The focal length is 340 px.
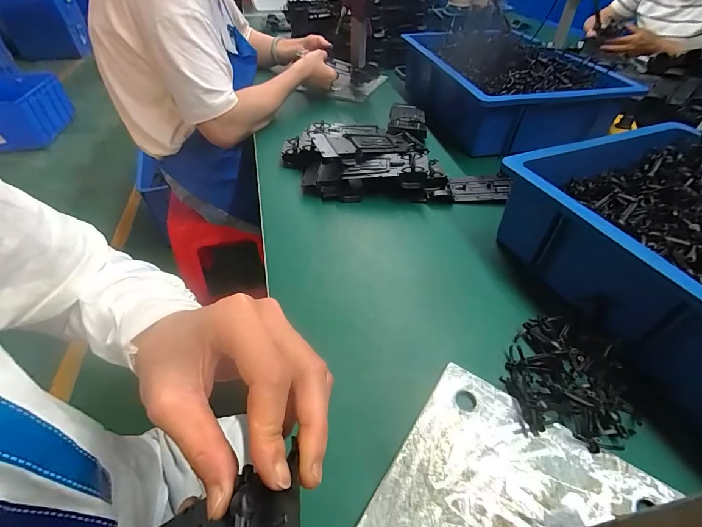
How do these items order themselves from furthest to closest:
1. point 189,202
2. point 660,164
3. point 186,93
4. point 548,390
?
point 189,202 > point 186,93 > point 660,164 > point 548,390

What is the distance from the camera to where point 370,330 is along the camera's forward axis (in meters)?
0.361

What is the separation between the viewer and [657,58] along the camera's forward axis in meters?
0.739

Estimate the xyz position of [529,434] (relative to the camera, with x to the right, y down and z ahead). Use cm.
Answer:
(15.1, 14.5, 28.7)

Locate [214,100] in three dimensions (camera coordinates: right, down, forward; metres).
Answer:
(-0.249, -0.297, 0.619)

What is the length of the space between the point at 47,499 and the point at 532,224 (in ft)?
1.567

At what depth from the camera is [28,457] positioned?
195 mm

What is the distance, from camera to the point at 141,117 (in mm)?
717

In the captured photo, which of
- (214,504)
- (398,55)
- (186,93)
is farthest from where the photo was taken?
(398,55)

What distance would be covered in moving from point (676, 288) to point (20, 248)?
0.492 metres

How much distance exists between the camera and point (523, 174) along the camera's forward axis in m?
0.376

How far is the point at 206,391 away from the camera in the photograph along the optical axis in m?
0.180

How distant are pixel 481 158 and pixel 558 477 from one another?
1.747 ft

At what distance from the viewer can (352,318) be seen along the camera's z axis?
370mm

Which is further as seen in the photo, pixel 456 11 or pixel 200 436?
pixel 456 11

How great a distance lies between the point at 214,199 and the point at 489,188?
2.108 ft

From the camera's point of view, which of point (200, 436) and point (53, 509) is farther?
point (53, 509)

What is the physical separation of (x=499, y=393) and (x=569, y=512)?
0.092 m

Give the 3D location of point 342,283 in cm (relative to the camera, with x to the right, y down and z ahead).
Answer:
(-1.1, 2.4, 40.8)

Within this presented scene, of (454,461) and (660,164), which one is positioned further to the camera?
(660,164)

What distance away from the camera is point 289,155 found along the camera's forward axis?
1.966ft

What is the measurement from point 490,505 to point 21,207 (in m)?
0.394

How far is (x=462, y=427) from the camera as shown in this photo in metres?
0.288
